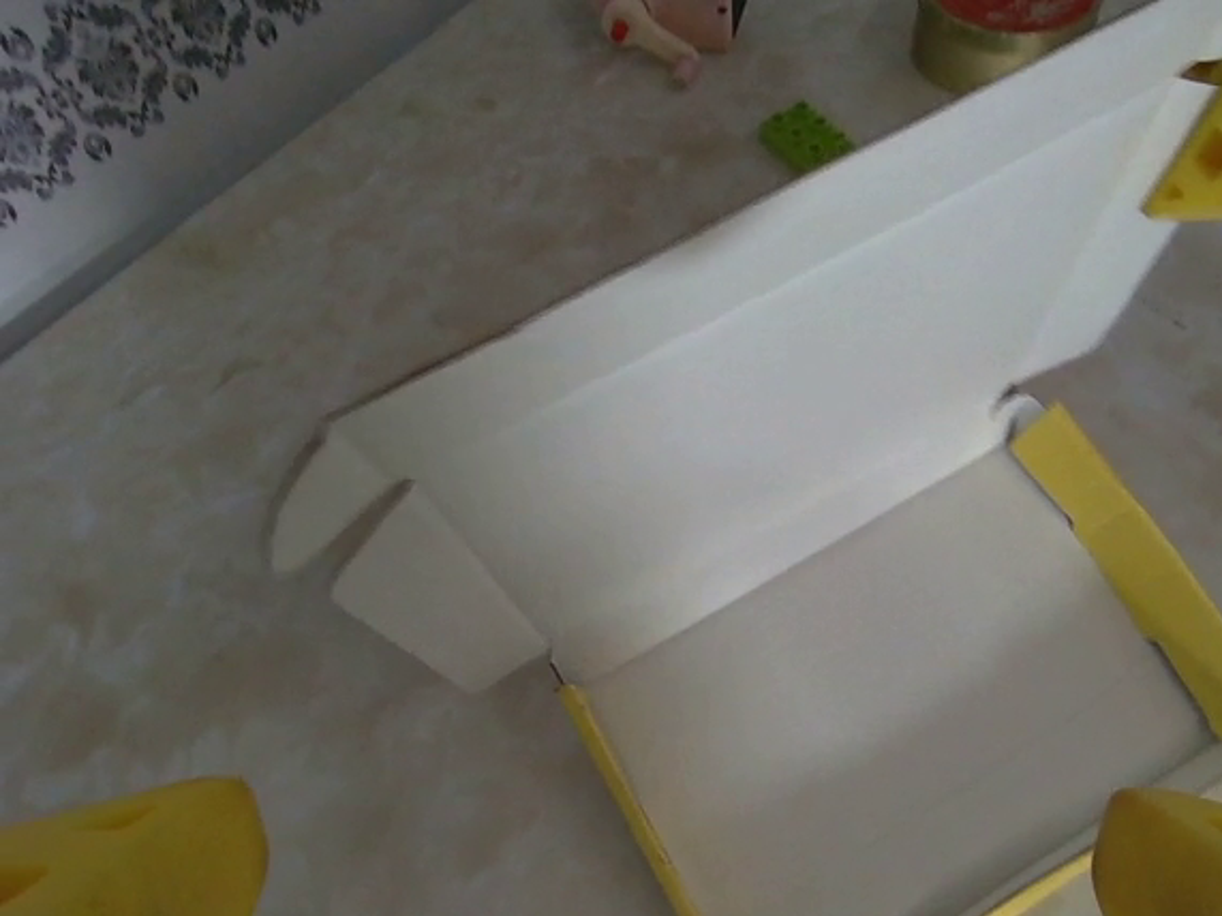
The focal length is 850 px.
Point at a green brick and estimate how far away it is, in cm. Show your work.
Location: (807, 133)
Opposite edges: (782, 162), (826, 118)
Apparent size = √((826 - 782)² + (162 - 118)²) = 62 px
True size ≈ 3.4 cm
Depth = focal length × true size / apparent size = 850 × 3.4 / 62 = 46.6 cm
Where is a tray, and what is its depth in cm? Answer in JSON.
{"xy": [899, 709], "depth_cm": 31.4}
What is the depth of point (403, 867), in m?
0.301
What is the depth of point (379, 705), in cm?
33.1
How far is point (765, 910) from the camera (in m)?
0.286
